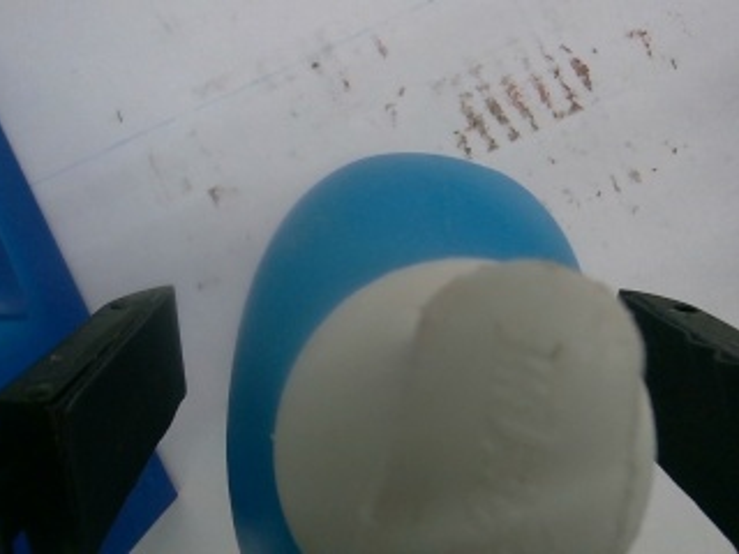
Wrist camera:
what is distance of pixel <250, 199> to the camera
Estimated at 22.9 centimeters.
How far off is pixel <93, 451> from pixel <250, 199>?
Somewhere around 17.6 centimeters.
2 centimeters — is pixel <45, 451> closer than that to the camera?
Nope
